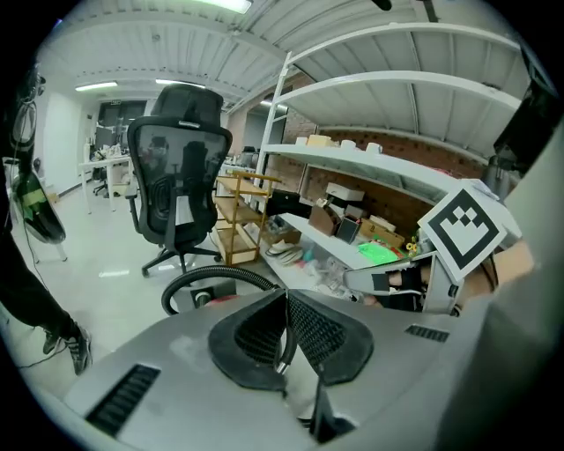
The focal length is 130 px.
From the lens, the point at (x=347, y=173) is about 107 cm away.
From the camera, the point at (x=298, y=194) is more distant than the point at (x=315, y=266) by 19 cm.
The point at (x=341, y=182) appears at a camera distance of 120 cm.
The point at (x=304, y=121) and the point at (x=347, y=173) sit about 102 cm from each other.
The point at (x=304, y=121) sits 147 cm from the camera.
Between the point at (x=336, y=164) and the point at (x=205, y=180), the more distant from the lens is the point at (x=336, y=164).
The actual distance between the point at (x=205, y=180) and the point at (x=315, y=266) is close to 93 cm.
The point at (x=336, y=164) lies at a distance from the point at (x=298, y=194) of about 41 cm.
